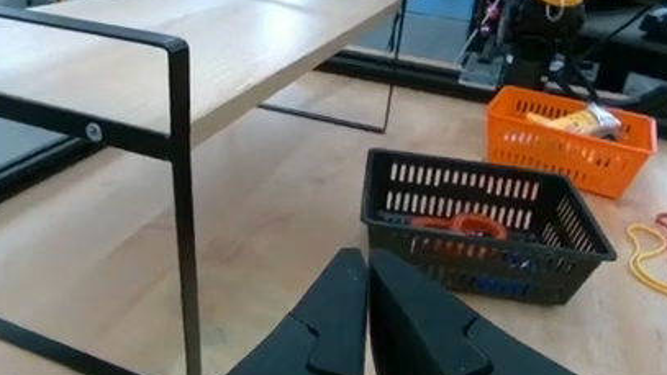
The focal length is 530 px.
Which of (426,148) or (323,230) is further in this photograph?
(426,148)

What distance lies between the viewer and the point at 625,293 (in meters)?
0.383

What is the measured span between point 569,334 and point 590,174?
0.703 ft

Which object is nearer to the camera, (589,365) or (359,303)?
(359,303)

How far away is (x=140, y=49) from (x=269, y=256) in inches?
6.61

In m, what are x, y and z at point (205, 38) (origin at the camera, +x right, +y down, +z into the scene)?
(-0.077, -0.090, 0.315)

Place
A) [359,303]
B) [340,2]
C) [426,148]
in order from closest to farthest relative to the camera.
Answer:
[359,303], [340,2], [426,148]

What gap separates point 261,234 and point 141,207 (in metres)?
0.101

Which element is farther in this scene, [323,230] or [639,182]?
[639,182]

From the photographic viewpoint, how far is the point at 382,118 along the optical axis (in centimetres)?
63.8

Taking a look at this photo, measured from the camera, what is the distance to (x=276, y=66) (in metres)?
0.277

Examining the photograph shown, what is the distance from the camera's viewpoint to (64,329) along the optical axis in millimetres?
297

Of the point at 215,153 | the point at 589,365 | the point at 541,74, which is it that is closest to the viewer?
the point at 589,365

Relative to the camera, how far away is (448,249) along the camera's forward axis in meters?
0.335

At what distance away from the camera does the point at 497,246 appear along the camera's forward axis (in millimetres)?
329

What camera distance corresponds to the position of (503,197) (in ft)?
1.385

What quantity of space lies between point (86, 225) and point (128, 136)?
227mm

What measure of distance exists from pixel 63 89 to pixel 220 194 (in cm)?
23.5

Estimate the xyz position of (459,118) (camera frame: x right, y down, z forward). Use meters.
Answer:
(0.156, -0.086, 0.664)

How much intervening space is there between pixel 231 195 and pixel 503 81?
437mm

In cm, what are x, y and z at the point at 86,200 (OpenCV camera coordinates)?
(-19.9, 1.0, 41.7)

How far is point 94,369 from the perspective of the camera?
0.275 m

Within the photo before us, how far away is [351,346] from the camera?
0.067 meters
